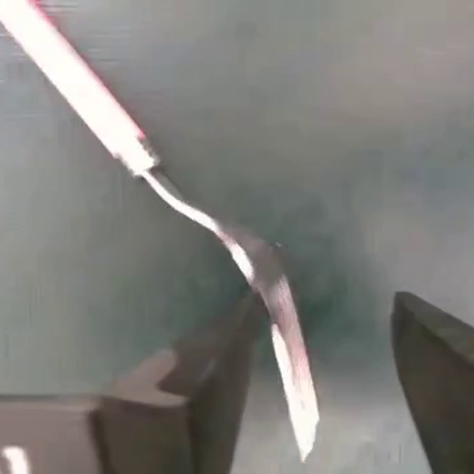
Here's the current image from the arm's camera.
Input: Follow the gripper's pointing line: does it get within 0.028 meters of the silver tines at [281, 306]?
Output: yes
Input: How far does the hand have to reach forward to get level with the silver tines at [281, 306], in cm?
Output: 1.5 centimeters
